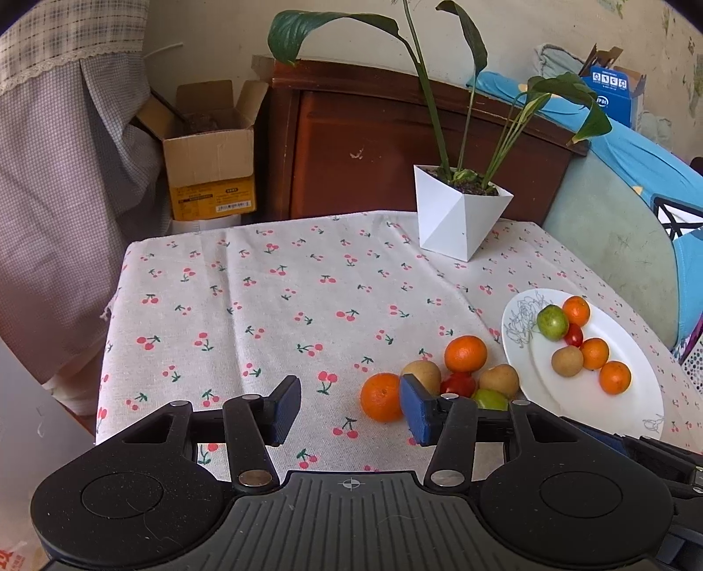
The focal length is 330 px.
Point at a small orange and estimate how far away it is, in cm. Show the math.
Pixel: (467, 353)
Edge pixels: (465, 335), (465, 372)
Apparent size = 372 − 335 = 37 px
True size ≈ 2.5 cm
Distance from the camera = focal length × true size ÷ apparent size = 330 × 2.5 ÷ 37 = 22.3 cm
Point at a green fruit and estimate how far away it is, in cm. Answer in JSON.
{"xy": [552, 322], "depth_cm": 25.4}
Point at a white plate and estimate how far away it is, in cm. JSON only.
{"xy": [606, 417], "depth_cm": 20.5}
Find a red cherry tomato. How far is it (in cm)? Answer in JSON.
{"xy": [460, 383], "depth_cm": 20.2}
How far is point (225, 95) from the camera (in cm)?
54.5
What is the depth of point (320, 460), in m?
0.17
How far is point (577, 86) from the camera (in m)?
0.24
